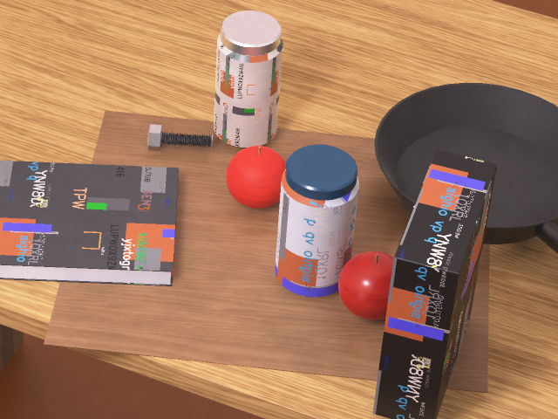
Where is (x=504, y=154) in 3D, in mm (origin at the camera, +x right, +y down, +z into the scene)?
(248, -60, 2046)

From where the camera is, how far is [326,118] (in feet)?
6.837

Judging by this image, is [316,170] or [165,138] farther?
[165,138]

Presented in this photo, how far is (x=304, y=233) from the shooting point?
1805mm

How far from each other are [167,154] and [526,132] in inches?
15.71

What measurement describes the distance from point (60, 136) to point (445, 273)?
0.585 m

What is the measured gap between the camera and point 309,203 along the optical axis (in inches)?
70.13

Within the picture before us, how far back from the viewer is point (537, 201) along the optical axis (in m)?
1.991

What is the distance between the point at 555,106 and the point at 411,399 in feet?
1.541

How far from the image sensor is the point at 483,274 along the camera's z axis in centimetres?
190.7

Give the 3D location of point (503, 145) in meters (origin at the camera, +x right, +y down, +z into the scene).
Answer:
(0.248, -0.071, 2.058)

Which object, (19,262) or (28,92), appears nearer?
(19,262)

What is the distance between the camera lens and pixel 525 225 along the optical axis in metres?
1.899

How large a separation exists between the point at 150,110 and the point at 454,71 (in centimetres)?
36.2

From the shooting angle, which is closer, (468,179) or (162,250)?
(468,179)

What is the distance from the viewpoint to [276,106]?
201.6cm

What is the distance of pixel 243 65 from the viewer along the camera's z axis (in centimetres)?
195.3

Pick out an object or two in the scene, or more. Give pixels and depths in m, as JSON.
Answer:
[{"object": "jar", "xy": [248, 78], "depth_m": 1.964}, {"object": "bolt", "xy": [174, 139], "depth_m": 2.014}]
